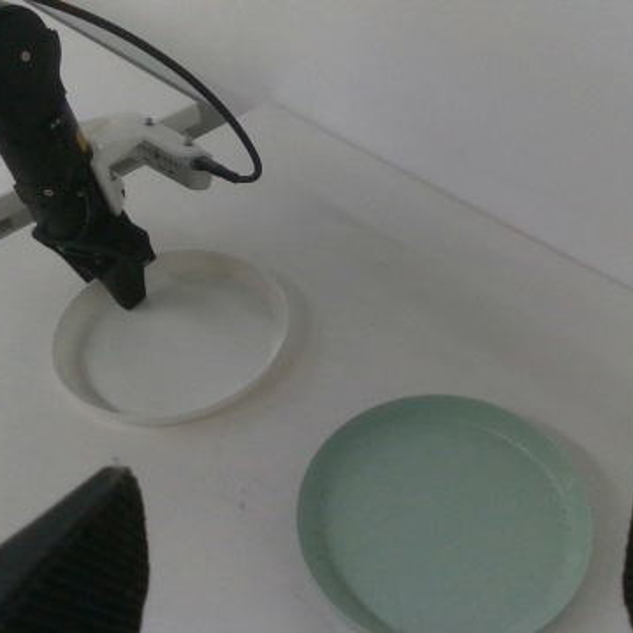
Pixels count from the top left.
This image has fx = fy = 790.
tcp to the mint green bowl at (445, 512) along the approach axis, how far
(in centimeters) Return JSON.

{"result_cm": 35.1}

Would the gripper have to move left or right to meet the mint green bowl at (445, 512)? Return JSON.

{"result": "right"}

